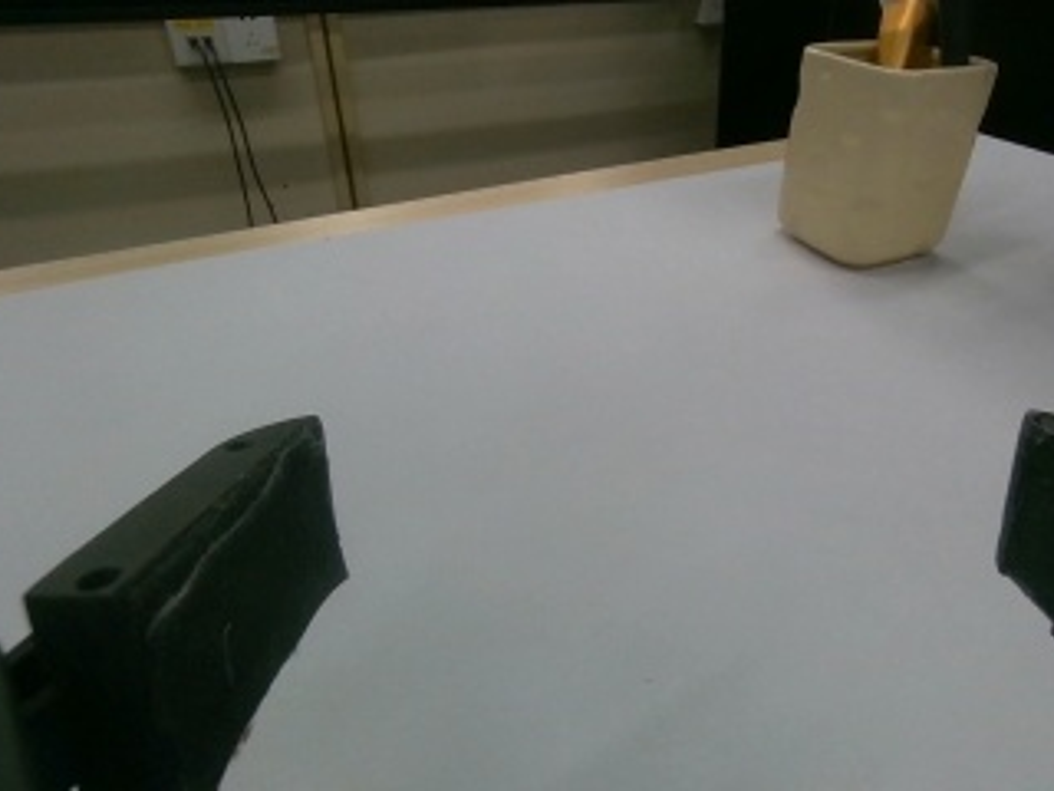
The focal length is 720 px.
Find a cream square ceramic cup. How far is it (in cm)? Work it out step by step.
Location: (884, 126)
Edge pixels: (863, 264), (898, 70)
Size in the image = sqrt((898 - 863)^2 + (264 - 70)^2) = 197 px
Real size: about 10.2 cm
Depth = focal length * real size / size in the image = 720 * 10.2 / 197 = 37.3 cm
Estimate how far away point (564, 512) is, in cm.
24.8
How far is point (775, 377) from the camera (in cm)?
32.1
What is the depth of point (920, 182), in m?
0.387
